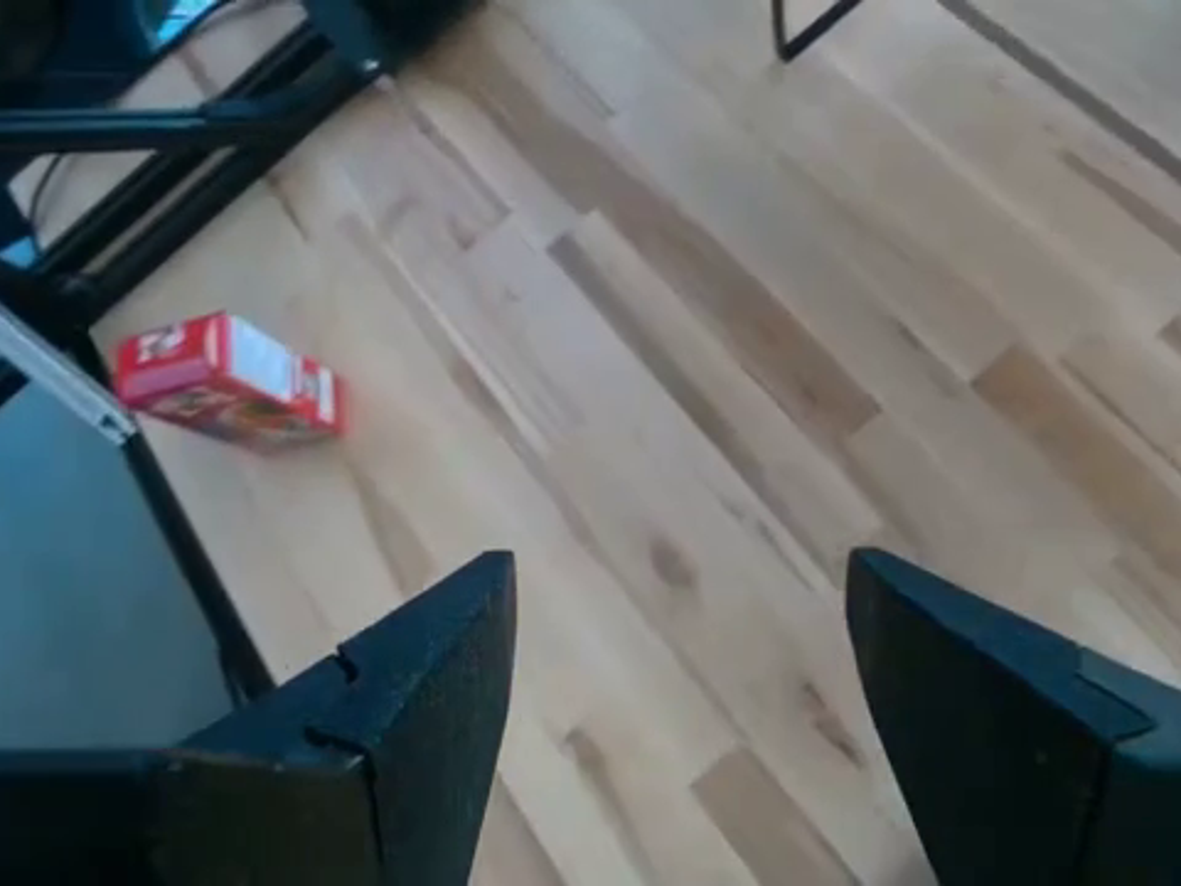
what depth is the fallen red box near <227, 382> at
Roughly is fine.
The camera is separated from the fallen red box near <227, 382> by 45 centimetres.
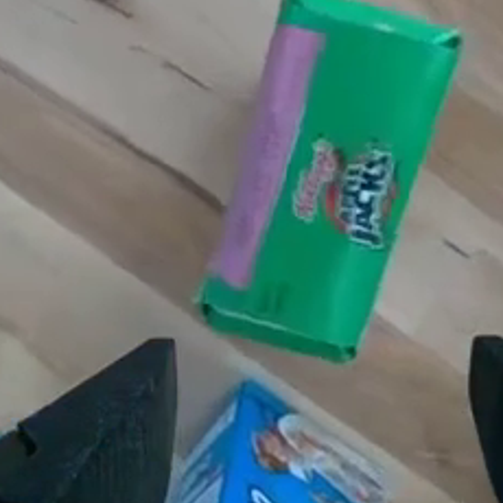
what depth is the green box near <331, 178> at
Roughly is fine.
The camera is separated from the green box near <331, 178> by 14 centimetres.
